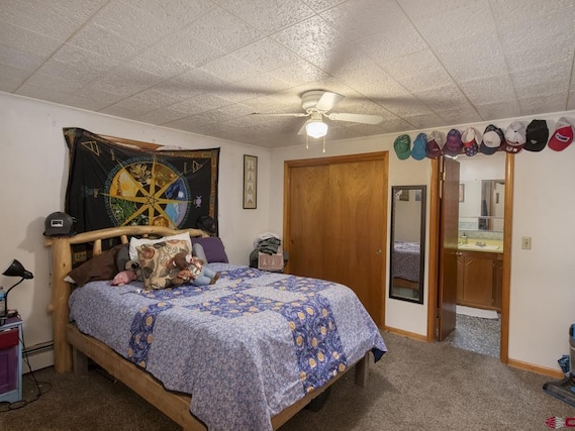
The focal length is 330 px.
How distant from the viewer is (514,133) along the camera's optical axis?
9.46 ft

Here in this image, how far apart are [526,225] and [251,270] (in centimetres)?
260

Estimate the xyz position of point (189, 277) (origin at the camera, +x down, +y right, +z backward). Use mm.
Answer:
(505, -803, -2701)

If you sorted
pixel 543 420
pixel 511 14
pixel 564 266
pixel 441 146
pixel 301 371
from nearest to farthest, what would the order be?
pixel 511 14
pixel 301 371
pixel 543 420
pixel 564 266
pixel 441 146

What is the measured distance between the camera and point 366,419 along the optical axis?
7.24 ft

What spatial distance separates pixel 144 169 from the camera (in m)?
3.42

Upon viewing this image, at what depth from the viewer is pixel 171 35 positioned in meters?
1.67

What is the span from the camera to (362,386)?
2.59 m

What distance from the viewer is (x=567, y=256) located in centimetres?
276

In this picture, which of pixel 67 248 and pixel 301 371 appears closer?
pixel 301 371

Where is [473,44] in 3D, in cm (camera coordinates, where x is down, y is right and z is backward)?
(-88, 96, -167)

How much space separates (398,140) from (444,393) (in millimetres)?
2461

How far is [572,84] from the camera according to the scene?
2.15 meters

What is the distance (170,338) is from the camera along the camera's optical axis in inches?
74.8

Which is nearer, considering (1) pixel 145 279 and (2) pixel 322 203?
(1) pixel 145 279

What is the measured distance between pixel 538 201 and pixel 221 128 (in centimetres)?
316

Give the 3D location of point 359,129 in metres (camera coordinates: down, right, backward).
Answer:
(-0.93, 0.78, -3.56)

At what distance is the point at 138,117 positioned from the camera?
3247mm

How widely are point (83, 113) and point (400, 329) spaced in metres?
3.92

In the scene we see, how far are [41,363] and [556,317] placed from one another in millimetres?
4458

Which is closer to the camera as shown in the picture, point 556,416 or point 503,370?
point 556,416

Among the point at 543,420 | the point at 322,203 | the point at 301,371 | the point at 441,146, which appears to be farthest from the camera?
the point at 322,203

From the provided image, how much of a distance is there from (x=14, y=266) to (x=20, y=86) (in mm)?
1330
